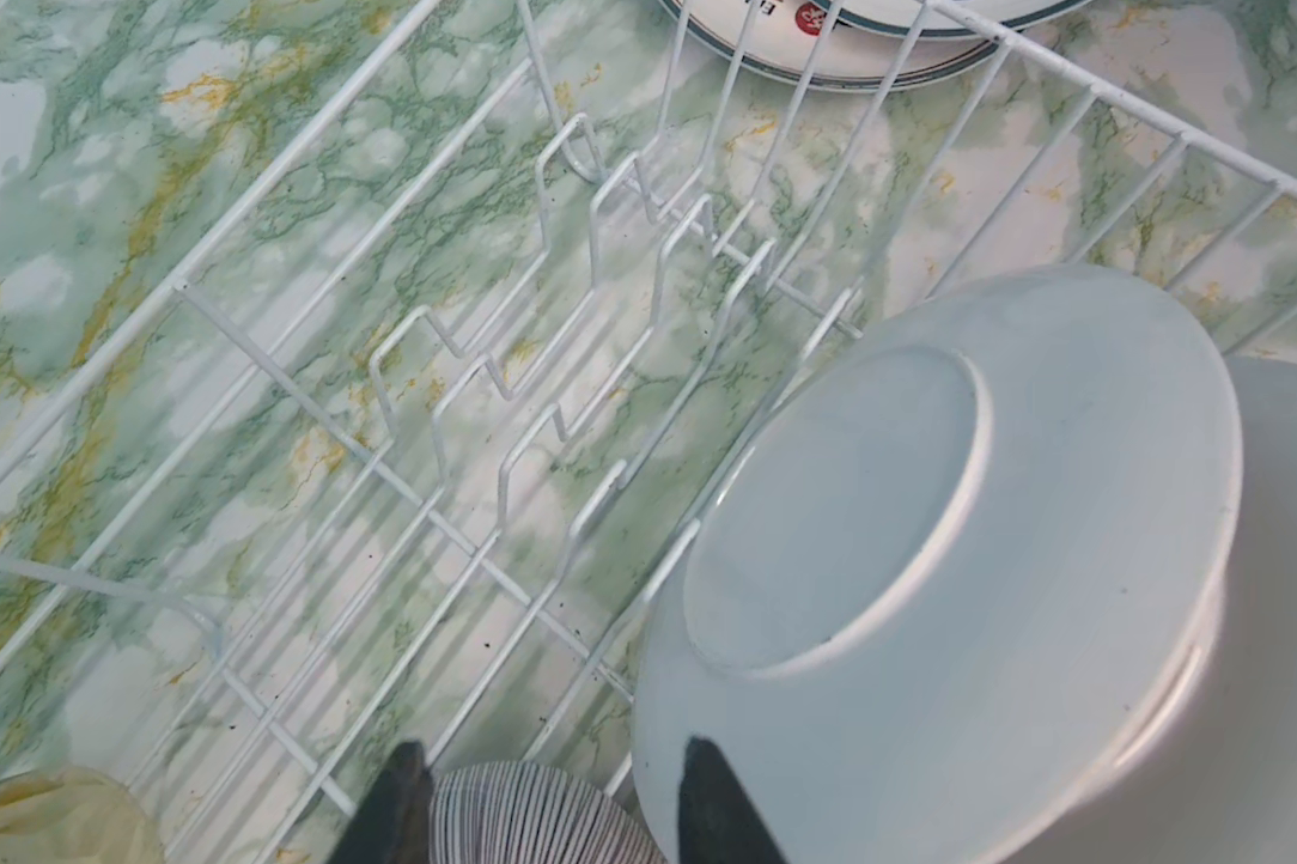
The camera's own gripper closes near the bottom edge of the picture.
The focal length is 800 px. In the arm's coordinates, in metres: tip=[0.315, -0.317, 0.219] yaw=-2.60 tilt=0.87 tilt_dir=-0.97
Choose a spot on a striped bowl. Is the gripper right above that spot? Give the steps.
Striped bowl: pixel (542, 849)
Where the gripper would land: (581, 722)
Gap right in the image: about -0.010 m
Gap up in the image: about -0.027 m
Image right, in the arm's axes = (cos(yaw), sin(yaw)) = (cos(-2.60), sin(-2.60)) = (-0.857, -0.516)
Image up, in the arm's axes = (-sin(yaw), cos(yaw)) = (0.516, -0.857)
Move = gap right * image right + gap up * image up = -0.010 * (-0.857, -0.516) + (-0.027) * (0.516, -0.857) = (-0.005, 0.028) m
Goal = tip + move = (0.315, -0.317) + (-0.005, 0.028) = (0.310, -0.289) m
Distance to move = sqrt((-0.005)^2 + 0.028^2) = 0.028 m
Lined up (within 0.02 m)? 0.028 >= 0.02, so no
